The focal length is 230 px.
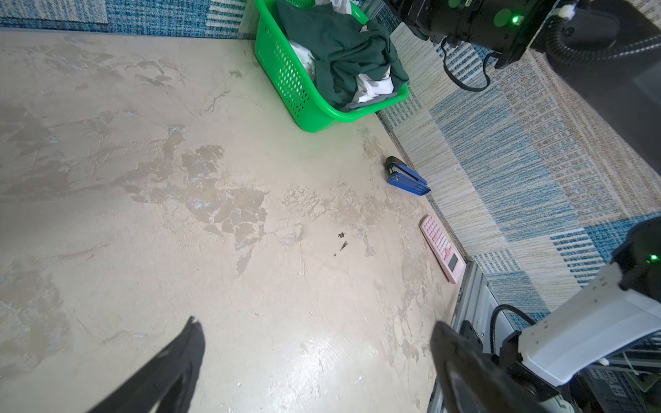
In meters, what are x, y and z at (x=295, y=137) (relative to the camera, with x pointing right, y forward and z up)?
(-0.044, 0.437, 0.110)

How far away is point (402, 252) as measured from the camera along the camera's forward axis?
19.70 inches

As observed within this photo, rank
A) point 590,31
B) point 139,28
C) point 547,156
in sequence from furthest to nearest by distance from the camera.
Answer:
point 547,156 → point 139,28 → point 590,31

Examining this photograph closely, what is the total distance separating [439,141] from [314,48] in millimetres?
413

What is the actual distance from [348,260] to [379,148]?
0.312 m

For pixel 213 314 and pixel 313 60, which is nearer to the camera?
pixel 213 314

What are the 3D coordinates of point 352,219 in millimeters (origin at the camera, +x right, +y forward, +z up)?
(64, 447, -35)

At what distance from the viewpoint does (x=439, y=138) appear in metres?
0.625

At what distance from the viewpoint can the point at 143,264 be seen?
243 millimetres

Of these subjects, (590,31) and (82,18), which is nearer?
(590,31)

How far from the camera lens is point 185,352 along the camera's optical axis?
0.077m

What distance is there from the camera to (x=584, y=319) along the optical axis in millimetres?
303

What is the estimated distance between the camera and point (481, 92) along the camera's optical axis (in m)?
0.536

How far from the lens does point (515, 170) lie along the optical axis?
54.4 centimetres

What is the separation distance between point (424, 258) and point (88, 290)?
56.5 cm

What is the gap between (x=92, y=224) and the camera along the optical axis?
0.231m

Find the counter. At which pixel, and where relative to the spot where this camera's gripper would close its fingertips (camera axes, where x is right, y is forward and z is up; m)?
[143,179], offset (-0.204, 0.176, 0.073)

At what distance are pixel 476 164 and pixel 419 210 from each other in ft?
0.594
